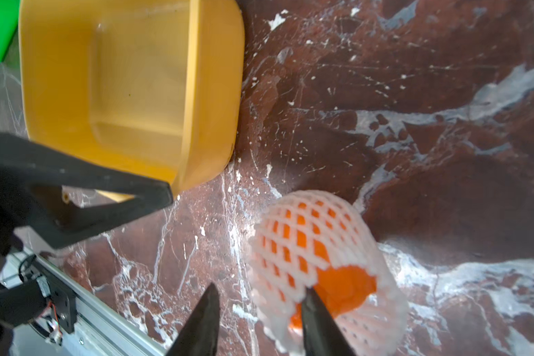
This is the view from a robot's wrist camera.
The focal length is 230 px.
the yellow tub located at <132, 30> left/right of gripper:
Left
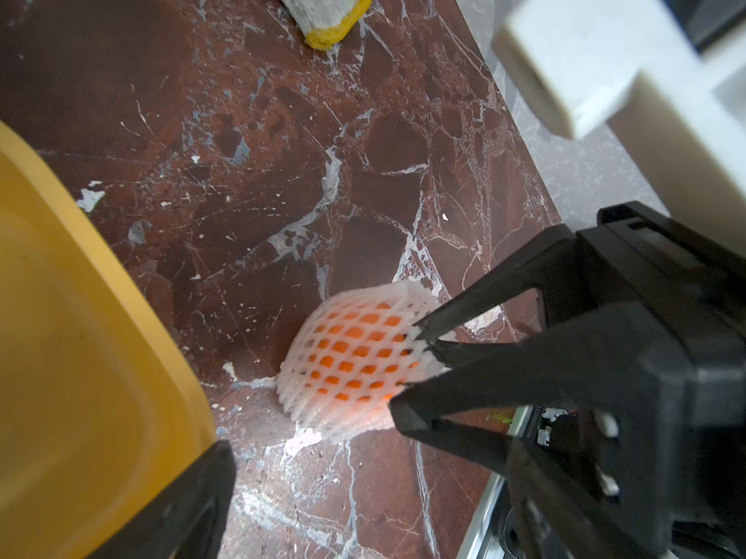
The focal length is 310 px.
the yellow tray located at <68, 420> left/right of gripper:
Left
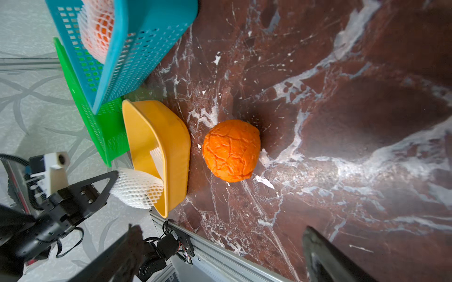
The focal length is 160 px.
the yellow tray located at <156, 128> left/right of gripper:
Left
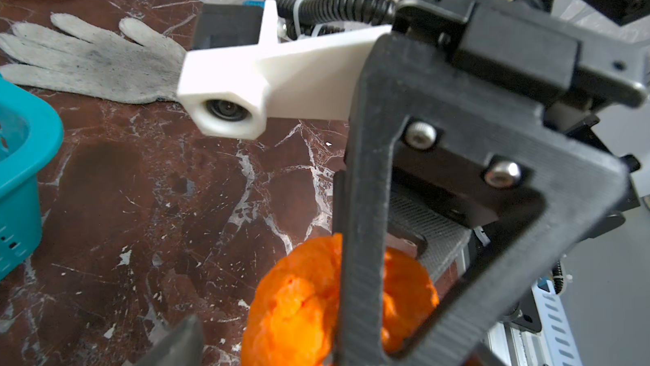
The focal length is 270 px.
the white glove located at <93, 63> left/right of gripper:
Left
